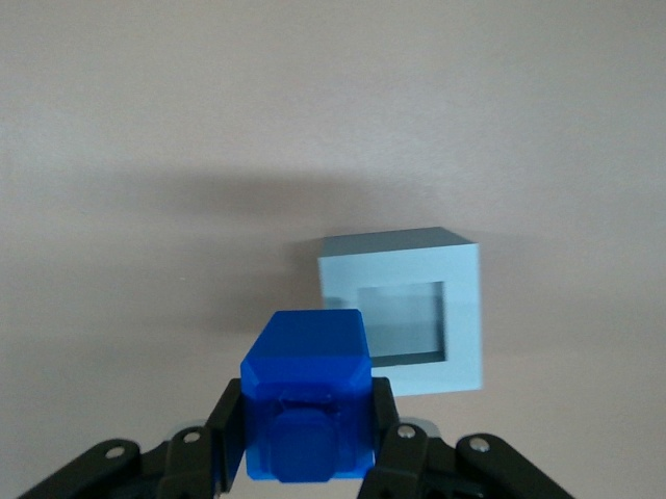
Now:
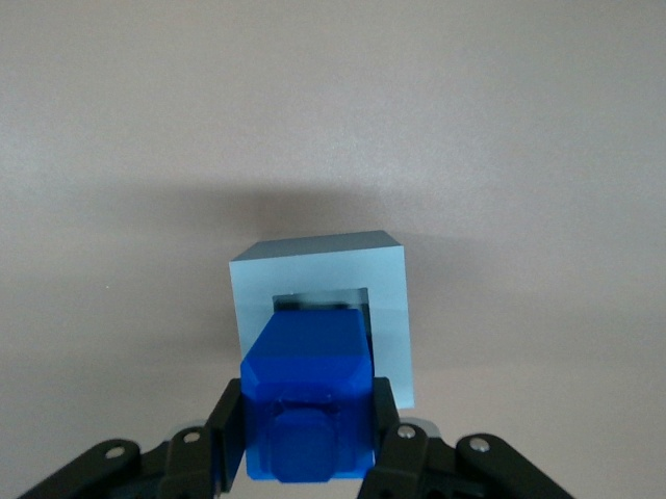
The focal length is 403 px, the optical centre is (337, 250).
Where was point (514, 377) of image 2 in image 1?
[560, 365]
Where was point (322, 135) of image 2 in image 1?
[385, 138]
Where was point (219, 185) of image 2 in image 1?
[288, 185]
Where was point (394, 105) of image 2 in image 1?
[454, 109]
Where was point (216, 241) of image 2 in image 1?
[285, 237]
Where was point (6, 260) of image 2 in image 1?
[92, 254]
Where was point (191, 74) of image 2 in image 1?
[264, 81]
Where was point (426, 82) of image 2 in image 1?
[484, 88]
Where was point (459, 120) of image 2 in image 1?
[515, 123]
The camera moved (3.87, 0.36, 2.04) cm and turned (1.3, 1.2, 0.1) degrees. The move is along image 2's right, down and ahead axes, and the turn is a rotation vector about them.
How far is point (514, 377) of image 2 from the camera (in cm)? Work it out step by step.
Same point in image 1: (560, 365)
Lens distortion: small
With the camera's turn undone = (560, 365) rotated by (-1.3, -1.2, -0.1) degrees = (551, 373)
Shift in x = 551 − 514 = 37 px
Pixels from centre = 551 − 337 = 214 px
Depth = (focal length × move right − pixels from centre × move ahead) / shift = (403 × 3.87 − 214 × 2.04) / 37 = (1559.61 − 436.56) / 37 = 1123.05 / 37 = 30.4 cm
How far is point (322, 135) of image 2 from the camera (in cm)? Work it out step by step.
Same point in image 1: (385, 138)
Lens distortion: small
With the camera's turn undone = (385, 138) rotated by (-1.3, -1.2, -0.1) degrees = (376, 148)
Shift in x = 376 − 322 = 54 px
Pixels from centre = 376 − 337 = 39 px
Depth = (focal length × move right − pixels from centre × move ahead) / shift = (403 × 3.87 − 39 × 2.04) / 54 = (1559.61 − 79.56) / 54 = 1480.05 / 54 = 27.4 cm
